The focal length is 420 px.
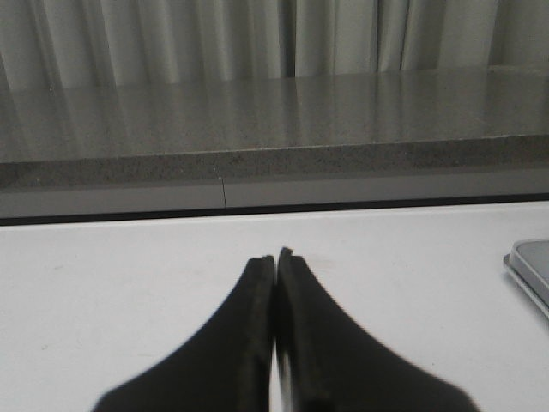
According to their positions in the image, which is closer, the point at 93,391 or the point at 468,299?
the point at 93,391

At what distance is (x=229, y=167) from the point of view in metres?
0.57

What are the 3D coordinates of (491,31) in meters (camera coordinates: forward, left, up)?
(1.070, -0.546, 0.392)

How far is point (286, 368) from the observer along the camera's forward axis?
0.09 metres

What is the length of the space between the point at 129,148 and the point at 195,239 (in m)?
0.17

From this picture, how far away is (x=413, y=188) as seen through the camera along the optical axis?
1.898 feet

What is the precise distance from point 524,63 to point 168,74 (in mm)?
926

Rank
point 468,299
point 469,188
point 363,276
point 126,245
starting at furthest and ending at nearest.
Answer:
point 469,188
point 126,245
point 363,276
point 468,299

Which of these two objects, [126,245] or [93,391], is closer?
[93,391]

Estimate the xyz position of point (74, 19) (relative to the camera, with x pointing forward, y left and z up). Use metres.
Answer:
(1.060, 0.502, 0.418)

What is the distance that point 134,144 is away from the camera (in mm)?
613

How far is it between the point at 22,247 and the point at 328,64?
2.773ft

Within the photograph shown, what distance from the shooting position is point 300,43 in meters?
1.07

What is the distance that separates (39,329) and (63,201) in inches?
9.35

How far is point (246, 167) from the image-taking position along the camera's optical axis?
22.34 inches

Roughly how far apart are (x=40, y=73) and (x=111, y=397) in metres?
1.25

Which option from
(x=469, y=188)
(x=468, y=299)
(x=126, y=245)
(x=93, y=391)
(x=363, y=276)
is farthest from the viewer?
(x=469, y=188)

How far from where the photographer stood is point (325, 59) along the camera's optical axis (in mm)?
1123

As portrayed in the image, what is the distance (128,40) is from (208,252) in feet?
2.61

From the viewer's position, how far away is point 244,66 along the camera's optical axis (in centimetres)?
112.8

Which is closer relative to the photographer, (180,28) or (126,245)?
(126,245)

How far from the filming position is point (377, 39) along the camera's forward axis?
1084 millimetres

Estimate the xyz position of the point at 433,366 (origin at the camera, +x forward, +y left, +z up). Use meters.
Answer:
(0.331, -0.124, -0.140)
